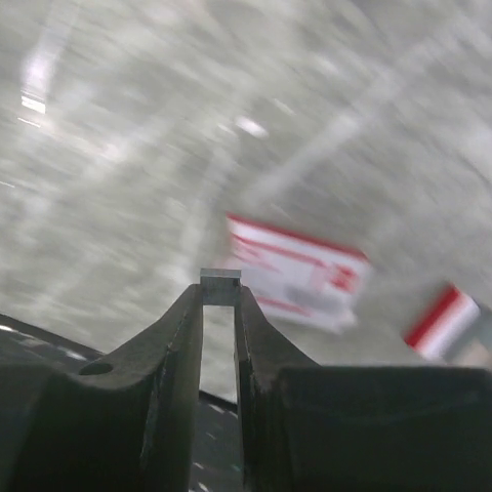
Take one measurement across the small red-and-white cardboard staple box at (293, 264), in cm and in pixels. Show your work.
True size ≈ 4.0 cm
Opposite edges: (278, 317), (302, 234)
Size in the image = √((302 - 278)² + (317 - 234)²) = 86 px
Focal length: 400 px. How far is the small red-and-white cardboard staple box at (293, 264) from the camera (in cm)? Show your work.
Depth = focal length · true size / size in the image = 400 · 4.0 / 86 = 18.6 cm
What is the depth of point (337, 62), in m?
0.162
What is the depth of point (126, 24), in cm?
15.4
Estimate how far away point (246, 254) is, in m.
0.178
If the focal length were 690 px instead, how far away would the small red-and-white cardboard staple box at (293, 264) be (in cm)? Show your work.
Depth = focal length · true size / size in the image = 690 · 4.0 / 86 = 32.1 cm
